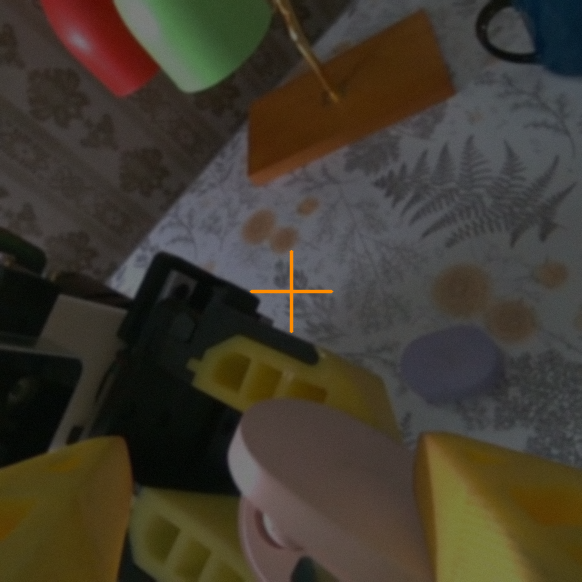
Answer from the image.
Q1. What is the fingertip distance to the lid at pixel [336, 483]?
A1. 0.5 inches

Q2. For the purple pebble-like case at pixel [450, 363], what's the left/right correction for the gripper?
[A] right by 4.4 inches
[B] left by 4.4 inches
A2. A

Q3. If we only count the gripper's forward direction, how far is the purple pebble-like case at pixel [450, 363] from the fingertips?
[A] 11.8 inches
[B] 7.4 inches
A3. B

